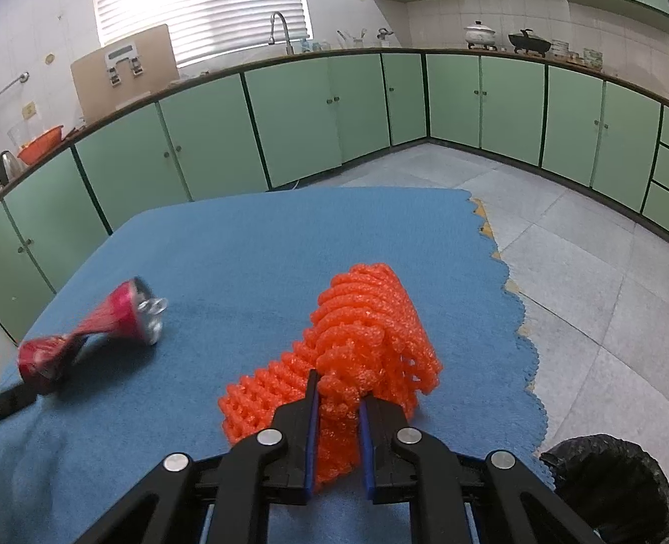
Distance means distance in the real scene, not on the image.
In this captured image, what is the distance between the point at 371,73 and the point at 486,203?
1.087 meters

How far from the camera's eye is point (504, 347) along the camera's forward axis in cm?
15.2

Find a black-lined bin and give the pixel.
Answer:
(632,493)

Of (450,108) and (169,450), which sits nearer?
(169,450)

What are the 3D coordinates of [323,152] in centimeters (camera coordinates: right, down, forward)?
(-6.8, -70.4, 171.1)

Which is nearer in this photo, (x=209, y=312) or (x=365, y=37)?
(x=209, y=312)

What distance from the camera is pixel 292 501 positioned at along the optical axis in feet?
0.189

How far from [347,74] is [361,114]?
11.11 inches

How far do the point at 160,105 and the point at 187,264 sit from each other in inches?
49.90

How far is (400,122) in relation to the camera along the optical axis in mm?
1963

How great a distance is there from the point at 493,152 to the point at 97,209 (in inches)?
92.40

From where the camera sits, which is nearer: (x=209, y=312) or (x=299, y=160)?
(x=209, y=312)

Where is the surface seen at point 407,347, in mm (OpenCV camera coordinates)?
(27, 27, 109)

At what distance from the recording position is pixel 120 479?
120 mm

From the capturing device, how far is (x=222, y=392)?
6.63 inches

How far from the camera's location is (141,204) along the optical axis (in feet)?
4.055

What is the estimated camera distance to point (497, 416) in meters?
0.123

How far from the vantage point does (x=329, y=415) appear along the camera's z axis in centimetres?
9.4

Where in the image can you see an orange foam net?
(367, 329)
